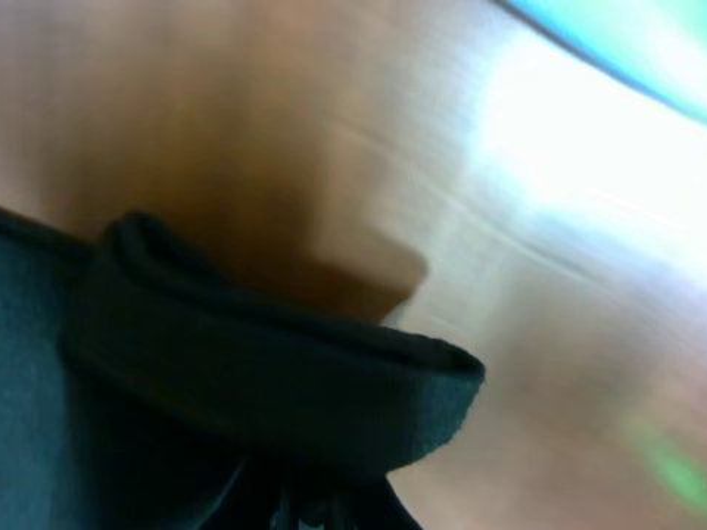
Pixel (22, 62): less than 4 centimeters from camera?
no
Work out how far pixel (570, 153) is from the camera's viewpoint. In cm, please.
7.3 centimeters
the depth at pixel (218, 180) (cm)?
6.8 centimeters
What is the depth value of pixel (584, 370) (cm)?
9.8 centimeters
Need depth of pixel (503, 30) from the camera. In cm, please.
6.2 centimeters
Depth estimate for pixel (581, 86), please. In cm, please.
6.7 centimeters
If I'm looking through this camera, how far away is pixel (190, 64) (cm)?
5.9 centimeters
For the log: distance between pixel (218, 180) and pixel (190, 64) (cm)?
1.6 centimeters
